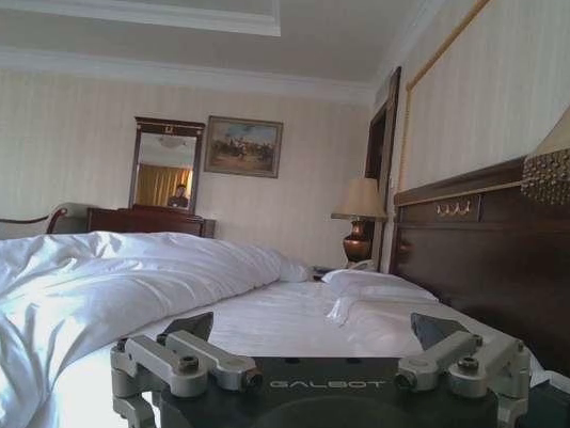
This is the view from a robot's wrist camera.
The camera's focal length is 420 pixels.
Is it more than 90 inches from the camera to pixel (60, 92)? Yes.
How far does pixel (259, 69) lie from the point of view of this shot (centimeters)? Approx. 440.0 centimeters.
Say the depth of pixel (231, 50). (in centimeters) Approx. 397.8 centimeters.
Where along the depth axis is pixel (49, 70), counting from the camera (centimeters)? Approx. 458.0 centimeters.
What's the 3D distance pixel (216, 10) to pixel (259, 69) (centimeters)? Approx. 97.9 centimeters.
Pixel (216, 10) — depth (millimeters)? Approx. 3488 millimeters.
